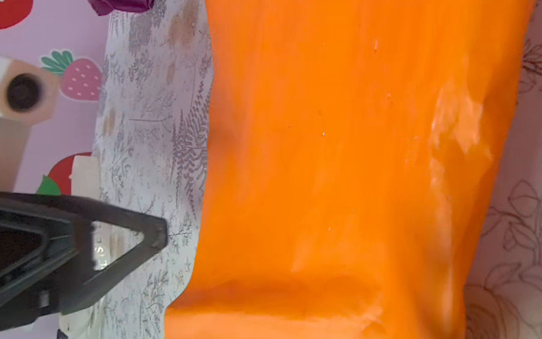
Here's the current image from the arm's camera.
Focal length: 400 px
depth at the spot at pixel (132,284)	46 cm
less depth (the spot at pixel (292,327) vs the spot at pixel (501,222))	the spot at pixel (501,222)
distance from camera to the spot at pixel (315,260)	16 cm
